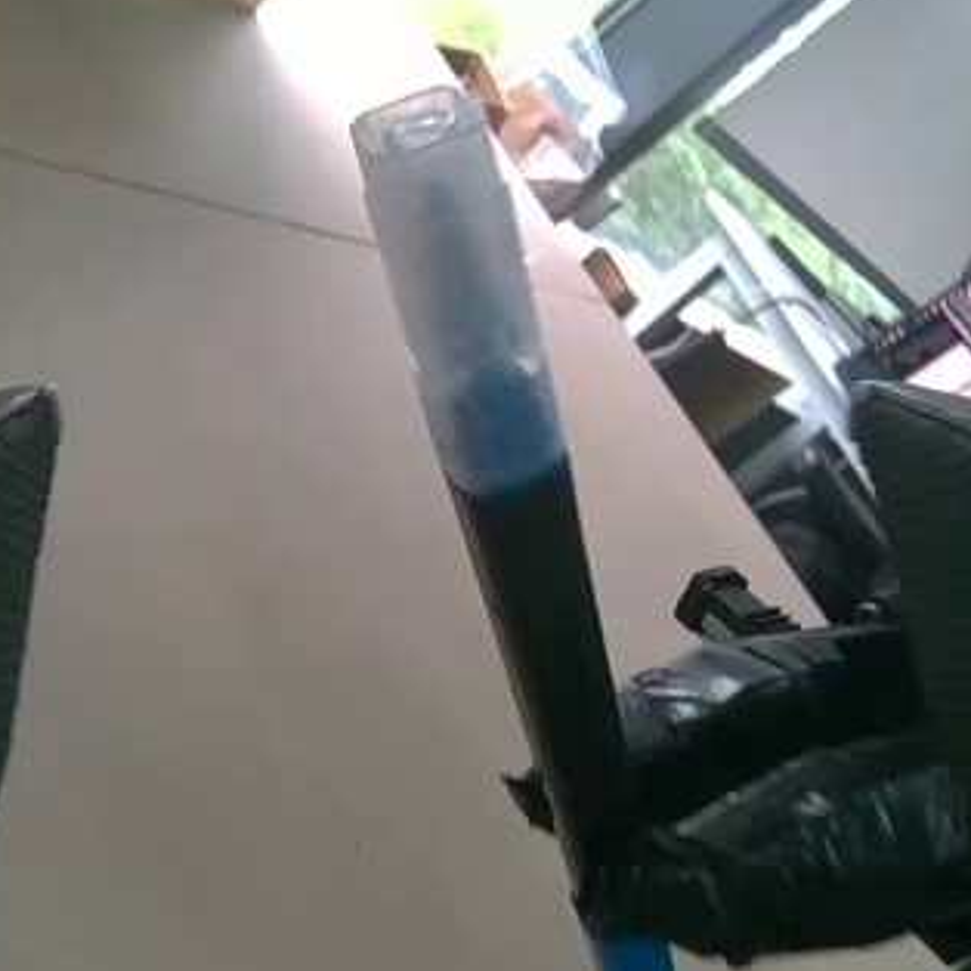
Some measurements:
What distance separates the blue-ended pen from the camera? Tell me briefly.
The depth at the blue-ended pen is 4.2 inches.
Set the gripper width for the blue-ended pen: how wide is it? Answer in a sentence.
The width across the blue-ended pen works out to 0.4 inches.
